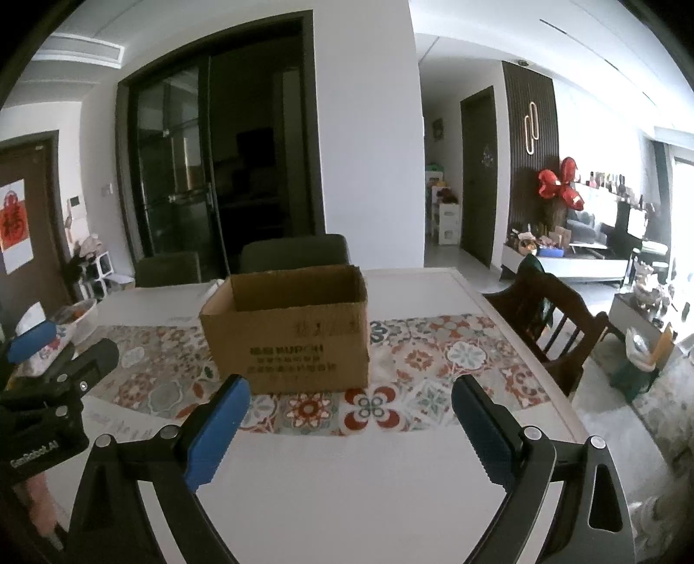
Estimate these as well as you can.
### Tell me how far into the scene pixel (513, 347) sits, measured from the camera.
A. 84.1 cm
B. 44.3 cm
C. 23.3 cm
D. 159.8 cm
B

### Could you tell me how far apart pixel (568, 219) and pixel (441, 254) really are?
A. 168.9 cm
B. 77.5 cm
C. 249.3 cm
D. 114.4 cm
A

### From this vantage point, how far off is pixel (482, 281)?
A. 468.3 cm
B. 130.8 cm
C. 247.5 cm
C

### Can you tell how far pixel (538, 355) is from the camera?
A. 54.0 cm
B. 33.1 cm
A

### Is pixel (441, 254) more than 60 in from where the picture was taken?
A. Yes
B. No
A

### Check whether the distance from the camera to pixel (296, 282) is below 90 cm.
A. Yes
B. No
A

